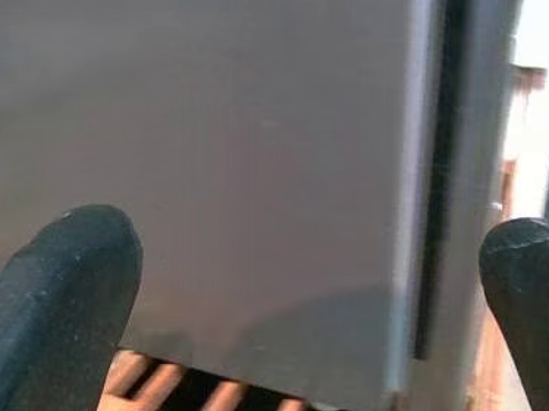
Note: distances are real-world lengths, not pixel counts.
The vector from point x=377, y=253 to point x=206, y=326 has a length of 13 centimeters.
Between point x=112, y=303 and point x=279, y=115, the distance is 21 centimeters.
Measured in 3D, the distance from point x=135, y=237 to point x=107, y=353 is 2 centimeters.
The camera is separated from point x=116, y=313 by 9 centimeters.
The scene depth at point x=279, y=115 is 29 centimeters.
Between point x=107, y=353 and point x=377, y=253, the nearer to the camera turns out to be point x=107, y=353.
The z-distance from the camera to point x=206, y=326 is 38 centimeters.
